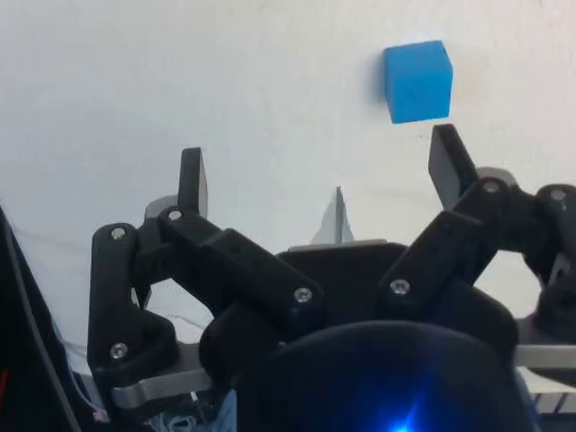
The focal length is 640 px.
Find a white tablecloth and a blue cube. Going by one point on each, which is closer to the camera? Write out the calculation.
White tablecloth: at (163, 70), depth ≈ 59.9 cm
Blue cube: at (419, 79), depth ≈ 54.2 cm
Comparison: 54.2 < 59.9
Closer: blue cube
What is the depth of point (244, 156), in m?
0.669
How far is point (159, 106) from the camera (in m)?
0.628
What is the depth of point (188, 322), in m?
0.866
